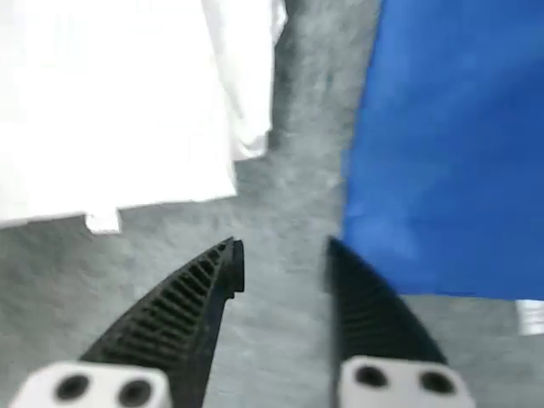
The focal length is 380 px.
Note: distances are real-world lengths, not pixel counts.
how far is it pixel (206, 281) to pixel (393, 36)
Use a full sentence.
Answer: The straight-line distance between pixel (206, 281) and pixel (393, 36) is 12.2 centimeters.
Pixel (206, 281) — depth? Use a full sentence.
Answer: The depth of pixel (206, 281) is 11.3 centimeters.
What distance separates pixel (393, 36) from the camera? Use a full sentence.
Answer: Pixel (393, 36) appears at a camera distance of 15.8 centimeters.
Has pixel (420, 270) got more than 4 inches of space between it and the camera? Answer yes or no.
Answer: Yes
